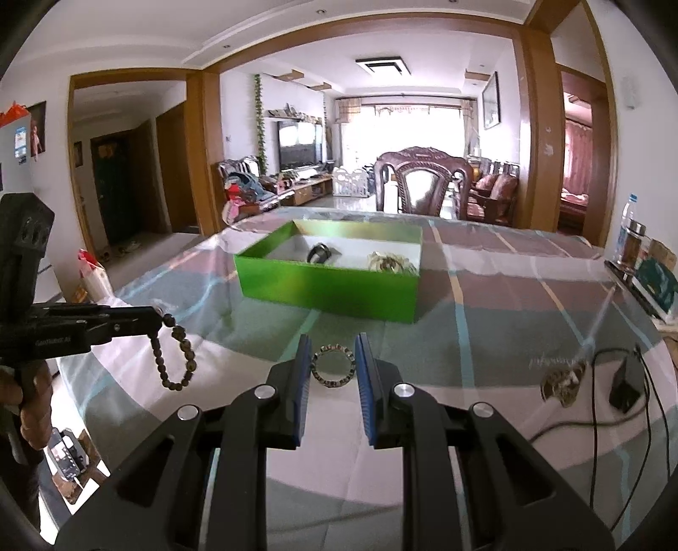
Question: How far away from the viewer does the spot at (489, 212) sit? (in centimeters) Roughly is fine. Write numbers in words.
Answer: two hundred twenty-eight centimetres

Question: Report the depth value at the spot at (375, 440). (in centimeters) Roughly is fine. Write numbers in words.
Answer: seven centimetres

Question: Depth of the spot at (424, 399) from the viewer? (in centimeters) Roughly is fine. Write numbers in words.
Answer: seven centimetres

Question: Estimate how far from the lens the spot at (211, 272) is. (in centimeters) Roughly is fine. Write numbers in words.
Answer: forty-nine centimetres

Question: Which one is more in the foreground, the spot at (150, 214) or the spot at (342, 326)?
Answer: the spot at (342, 326)

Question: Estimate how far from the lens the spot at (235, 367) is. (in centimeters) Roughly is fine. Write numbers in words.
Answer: twenty-eight centimetres

